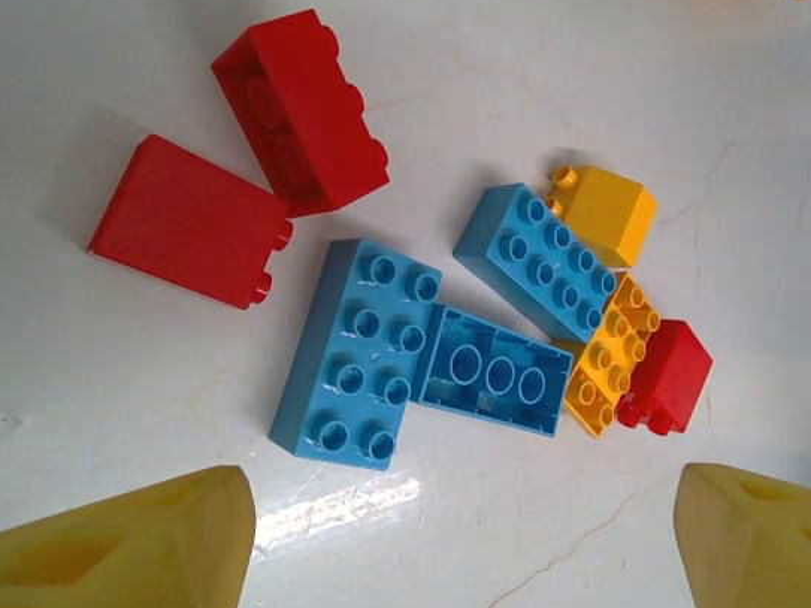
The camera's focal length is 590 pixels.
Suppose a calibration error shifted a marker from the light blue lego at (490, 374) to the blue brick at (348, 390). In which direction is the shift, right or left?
left
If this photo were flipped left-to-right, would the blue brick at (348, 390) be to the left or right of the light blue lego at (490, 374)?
right
